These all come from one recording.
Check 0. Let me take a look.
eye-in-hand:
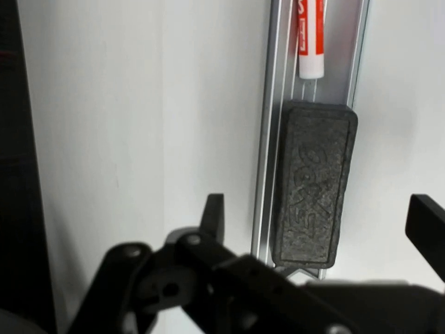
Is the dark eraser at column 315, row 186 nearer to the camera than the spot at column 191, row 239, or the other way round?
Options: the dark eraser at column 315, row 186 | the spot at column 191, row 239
the spot at column 191, row 239
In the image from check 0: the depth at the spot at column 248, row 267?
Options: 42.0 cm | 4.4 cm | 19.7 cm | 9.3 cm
9.3 cm
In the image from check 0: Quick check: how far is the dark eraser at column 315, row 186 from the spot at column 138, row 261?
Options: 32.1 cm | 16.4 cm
16.4 cm
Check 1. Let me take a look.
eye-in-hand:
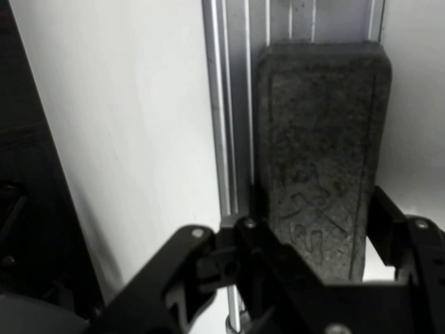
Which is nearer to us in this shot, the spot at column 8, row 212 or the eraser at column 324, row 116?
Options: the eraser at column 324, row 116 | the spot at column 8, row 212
the eraser at column 324, row 116
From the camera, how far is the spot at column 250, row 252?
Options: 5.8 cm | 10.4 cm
10.4 cm
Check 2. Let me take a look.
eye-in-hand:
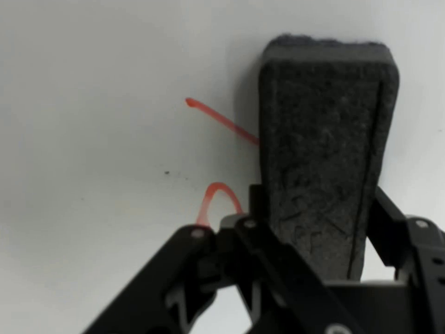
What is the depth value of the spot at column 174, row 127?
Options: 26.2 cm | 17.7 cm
17.7 cm
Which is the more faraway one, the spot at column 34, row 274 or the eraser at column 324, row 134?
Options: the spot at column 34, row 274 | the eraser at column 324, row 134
the spot at column 34, row 274
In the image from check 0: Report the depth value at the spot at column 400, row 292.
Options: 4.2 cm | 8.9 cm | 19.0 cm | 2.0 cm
8.9 cm
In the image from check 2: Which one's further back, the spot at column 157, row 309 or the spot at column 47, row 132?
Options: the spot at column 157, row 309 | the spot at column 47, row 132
the spot at column 47, row 132
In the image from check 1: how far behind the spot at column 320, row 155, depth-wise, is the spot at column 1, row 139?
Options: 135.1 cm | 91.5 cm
91.5 cm
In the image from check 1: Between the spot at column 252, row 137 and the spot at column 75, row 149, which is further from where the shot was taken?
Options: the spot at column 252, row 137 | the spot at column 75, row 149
the spot at column 75, row 149
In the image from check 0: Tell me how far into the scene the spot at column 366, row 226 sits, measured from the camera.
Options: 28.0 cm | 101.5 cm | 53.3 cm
28.0 cm
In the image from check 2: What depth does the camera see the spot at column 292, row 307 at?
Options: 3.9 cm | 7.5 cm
7.5 cm
